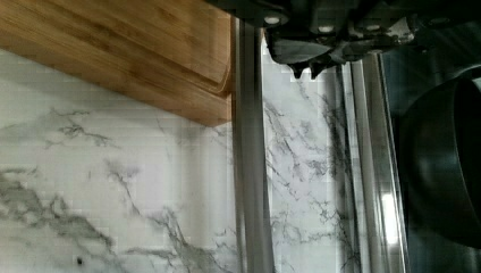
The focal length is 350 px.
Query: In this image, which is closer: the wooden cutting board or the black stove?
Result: The wooden cutting board
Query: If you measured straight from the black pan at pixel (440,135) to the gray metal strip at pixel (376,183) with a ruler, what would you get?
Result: 66 mm
